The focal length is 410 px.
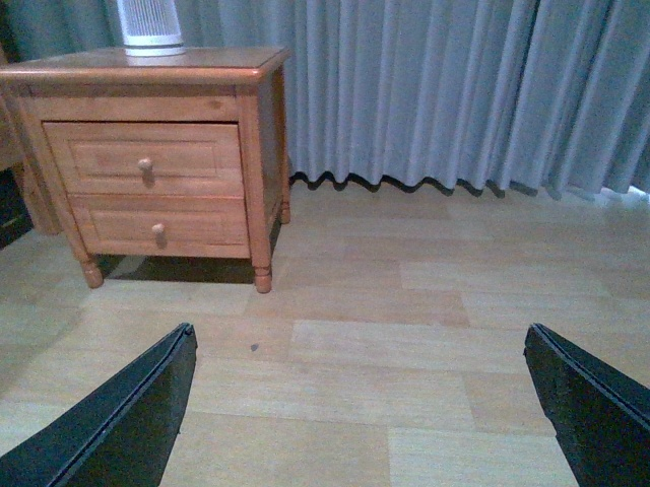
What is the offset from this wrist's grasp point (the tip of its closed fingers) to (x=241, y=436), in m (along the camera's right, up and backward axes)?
(-0.144, -0.284, -0.552)

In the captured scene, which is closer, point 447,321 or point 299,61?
point 447,321

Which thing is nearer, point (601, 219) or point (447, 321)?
point (447, 321)

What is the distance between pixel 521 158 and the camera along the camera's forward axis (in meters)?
1.257

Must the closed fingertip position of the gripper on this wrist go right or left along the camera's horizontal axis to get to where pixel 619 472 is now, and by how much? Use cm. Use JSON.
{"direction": "right", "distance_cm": 4.6}

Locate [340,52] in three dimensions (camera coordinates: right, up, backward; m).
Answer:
(0.042, 0.536, -1.099)

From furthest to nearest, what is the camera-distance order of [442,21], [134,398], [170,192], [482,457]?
[442,21], [170,192], [482,457], [134,398]

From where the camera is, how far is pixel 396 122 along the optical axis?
1212 millimetres

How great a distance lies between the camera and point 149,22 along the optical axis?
802 mm

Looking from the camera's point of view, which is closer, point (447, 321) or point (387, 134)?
point (447, 321)

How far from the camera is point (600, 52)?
3.453 ft

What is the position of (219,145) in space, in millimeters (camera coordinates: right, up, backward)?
(-200, 195, -764)

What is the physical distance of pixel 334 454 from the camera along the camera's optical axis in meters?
0.629

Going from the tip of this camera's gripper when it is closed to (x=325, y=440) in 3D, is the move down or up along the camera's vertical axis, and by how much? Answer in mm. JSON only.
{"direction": "down", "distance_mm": 287}

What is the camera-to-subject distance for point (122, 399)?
0.073 m

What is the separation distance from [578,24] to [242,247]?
3.351ft

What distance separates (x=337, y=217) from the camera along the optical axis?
1.313 m

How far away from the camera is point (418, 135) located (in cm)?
121.6

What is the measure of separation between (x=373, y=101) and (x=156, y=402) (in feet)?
3.933

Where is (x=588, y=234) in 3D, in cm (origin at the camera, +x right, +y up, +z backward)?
(78.6, 4.0, -119.8)

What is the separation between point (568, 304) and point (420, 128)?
2.058 ft

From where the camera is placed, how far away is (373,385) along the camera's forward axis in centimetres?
74.5

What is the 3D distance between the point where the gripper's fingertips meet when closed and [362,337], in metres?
0.772

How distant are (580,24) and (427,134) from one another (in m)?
0.460

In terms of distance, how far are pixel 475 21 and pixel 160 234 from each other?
3.141ft

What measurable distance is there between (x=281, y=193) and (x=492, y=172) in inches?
27.31

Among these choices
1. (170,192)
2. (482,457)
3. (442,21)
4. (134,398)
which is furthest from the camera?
(442,21)
